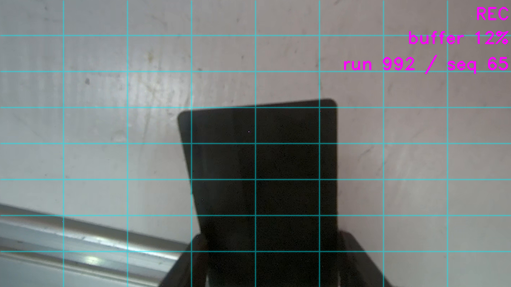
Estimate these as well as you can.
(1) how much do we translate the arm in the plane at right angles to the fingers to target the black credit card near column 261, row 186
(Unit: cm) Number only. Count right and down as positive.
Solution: (-0.1, -2.8)
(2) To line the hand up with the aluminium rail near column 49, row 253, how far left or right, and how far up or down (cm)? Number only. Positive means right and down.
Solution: (-9.0, 0.8)
